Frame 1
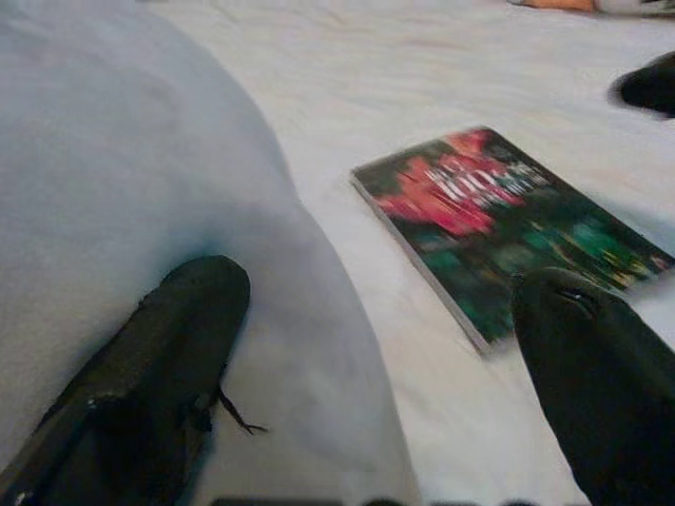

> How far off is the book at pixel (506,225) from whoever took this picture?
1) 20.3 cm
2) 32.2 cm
2)
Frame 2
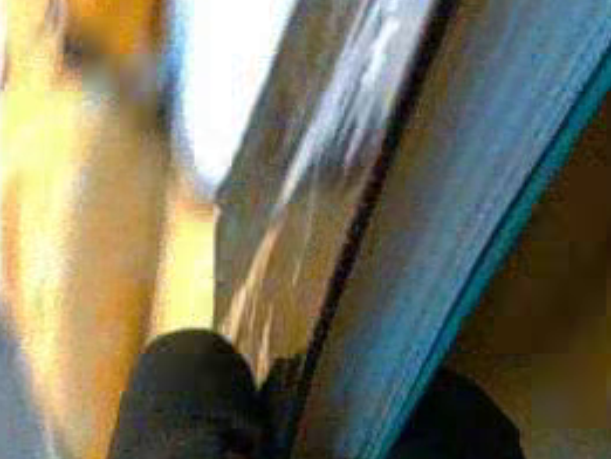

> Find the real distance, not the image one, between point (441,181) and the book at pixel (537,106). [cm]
0.8 cm
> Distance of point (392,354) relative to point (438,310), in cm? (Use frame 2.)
0.5 cm
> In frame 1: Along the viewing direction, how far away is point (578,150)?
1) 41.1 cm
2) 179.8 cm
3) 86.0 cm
1)
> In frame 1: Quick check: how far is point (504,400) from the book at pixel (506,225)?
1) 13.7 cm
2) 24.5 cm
1)
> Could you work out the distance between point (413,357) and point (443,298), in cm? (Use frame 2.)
0.5 cm
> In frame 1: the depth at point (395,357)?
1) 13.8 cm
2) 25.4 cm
2)
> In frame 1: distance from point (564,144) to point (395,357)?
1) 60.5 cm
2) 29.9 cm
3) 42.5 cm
2)
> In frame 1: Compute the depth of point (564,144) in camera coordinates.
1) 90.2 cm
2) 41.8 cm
2)
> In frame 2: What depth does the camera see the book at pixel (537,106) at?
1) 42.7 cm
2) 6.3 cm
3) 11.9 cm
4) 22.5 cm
2)
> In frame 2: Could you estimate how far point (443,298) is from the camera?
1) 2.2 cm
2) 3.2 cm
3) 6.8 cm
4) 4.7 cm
3)
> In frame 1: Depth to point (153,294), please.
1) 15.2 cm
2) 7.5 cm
2)
